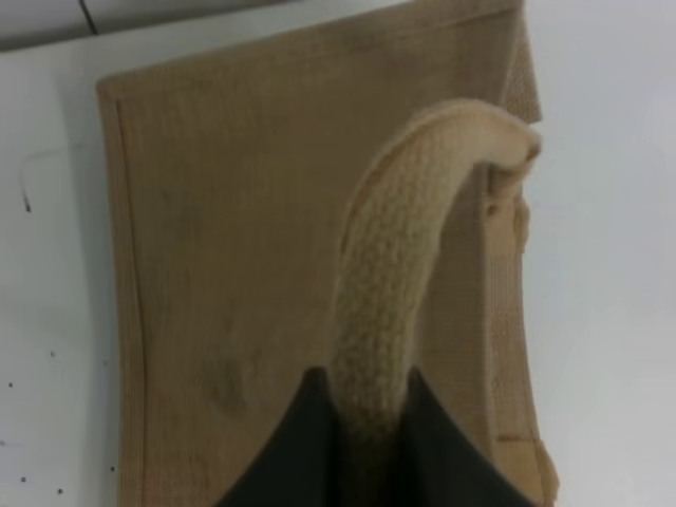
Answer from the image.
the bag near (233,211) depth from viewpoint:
42.7 cm.
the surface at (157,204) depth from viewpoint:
43.9 cm.
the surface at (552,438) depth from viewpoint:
42.6 cm.
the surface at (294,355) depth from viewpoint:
40.4 cm.
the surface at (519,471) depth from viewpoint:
42.1 cm.
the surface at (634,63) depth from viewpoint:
47.1 cm.
